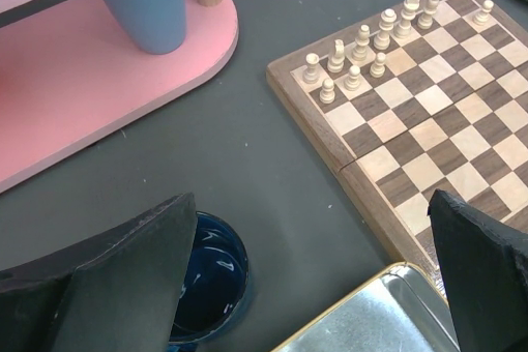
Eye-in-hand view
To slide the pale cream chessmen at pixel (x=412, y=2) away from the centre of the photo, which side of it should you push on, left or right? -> Left.
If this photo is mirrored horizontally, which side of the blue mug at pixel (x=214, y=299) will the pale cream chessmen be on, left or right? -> Left.
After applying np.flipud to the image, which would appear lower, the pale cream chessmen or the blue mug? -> The pale cream chessmen.
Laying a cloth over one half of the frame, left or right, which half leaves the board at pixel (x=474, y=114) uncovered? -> Left.
